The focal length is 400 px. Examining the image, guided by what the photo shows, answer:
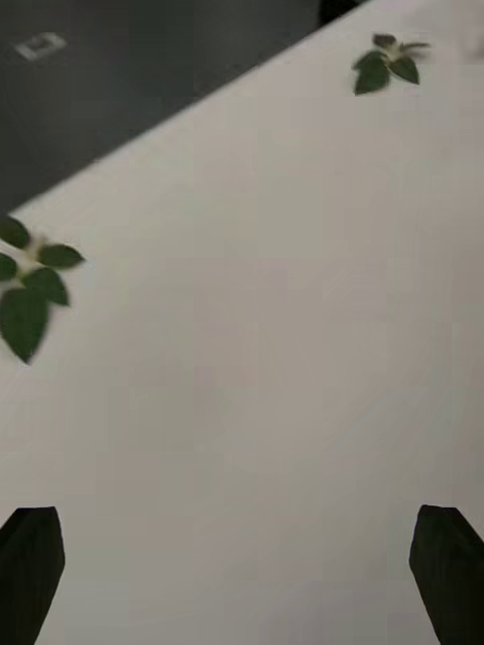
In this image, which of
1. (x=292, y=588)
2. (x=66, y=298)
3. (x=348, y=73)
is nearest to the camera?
(x=292, y=588)

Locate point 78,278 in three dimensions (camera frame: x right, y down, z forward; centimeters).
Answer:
(-16.4, -4.5, 40.0)

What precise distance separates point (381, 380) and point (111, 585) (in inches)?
10.35

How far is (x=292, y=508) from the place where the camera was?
0.30m

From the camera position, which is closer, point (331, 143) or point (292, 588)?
point (292, 588)

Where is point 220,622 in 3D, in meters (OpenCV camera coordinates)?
(-0.013, 0.203, 0.264)

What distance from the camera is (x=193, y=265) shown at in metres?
0.41

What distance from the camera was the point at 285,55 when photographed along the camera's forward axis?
1.943 feet

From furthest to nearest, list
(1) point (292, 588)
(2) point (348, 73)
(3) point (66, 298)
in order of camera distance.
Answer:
1. (2) point (348, 73)
2. (3) point (66, 298)
3. (1) point (292, 588)

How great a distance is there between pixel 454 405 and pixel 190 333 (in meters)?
0.24

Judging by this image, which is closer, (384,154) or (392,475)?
(392,475)

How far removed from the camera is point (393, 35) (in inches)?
24.29

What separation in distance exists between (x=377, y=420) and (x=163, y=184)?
1.131 ft

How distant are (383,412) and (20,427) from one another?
304 millimetres

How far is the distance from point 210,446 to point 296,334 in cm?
12.8

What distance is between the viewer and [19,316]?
377 millimetres

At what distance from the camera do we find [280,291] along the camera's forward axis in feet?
1.28

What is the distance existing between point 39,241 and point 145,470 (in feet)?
0.89

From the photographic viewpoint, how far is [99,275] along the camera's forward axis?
0.40m

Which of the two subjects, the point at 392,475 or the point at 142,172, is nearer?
the point at 392,475

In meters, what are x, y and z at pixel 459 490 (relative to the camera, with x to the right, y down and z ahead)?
(0.170, 0.130, 0.303)

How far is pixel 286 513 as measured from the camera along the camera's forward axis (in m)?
0.30

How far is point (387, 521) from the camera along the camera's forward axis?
0.29 m
